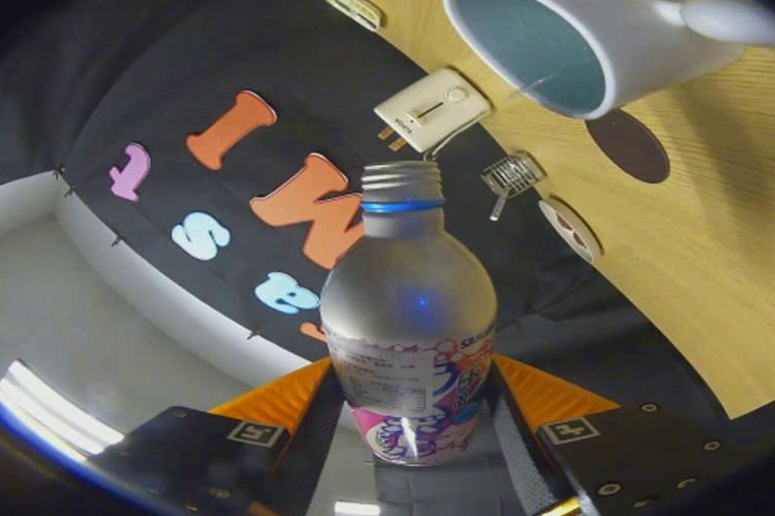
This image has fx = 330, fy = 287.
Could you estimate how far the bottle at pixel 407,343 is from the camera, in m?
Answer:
0.094 meters, roughly.
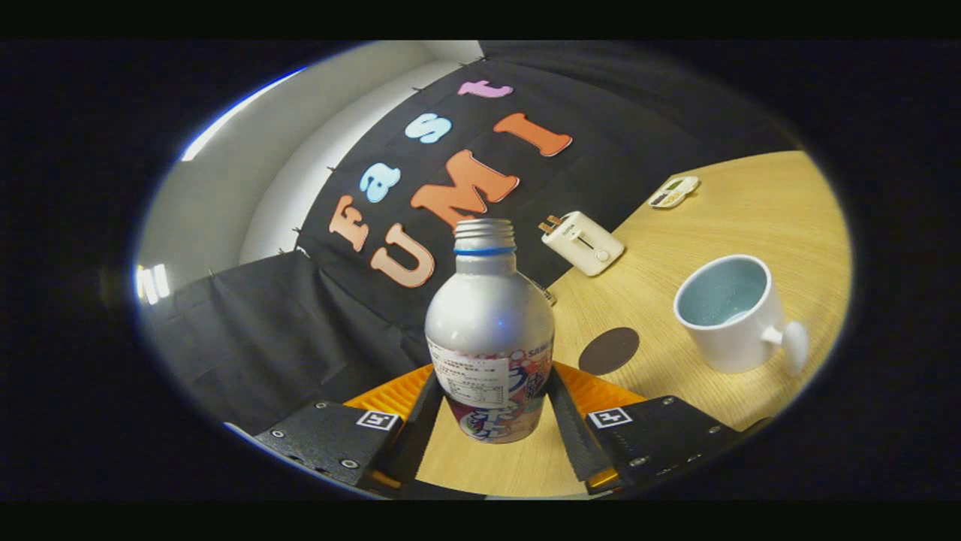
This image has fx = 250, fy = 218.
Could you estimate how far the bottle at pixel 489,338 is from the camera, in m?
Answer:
0.094 meters, roughly.
